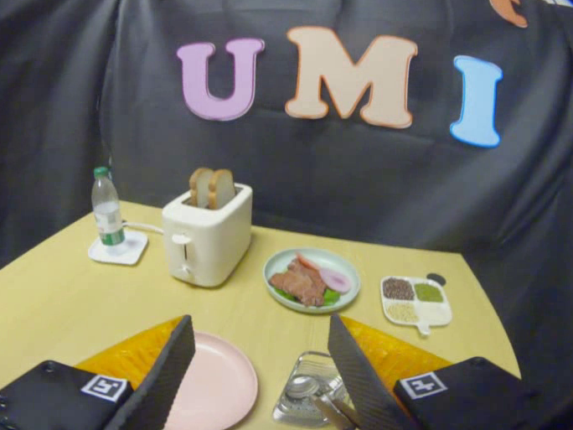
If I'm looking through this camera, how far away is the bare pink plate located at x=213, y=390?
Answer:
11.7 in.
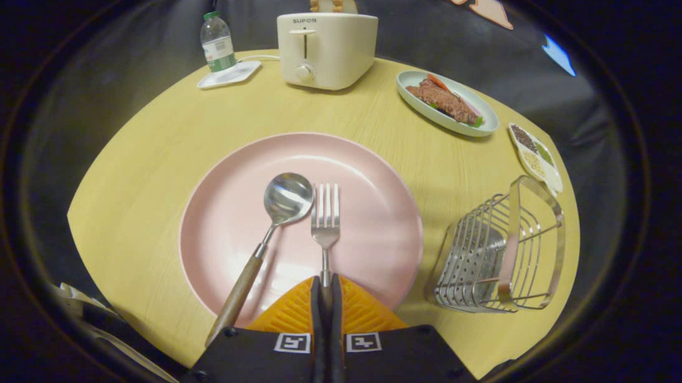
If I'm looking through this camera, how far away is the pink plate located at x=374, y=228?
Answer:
7.0 in.
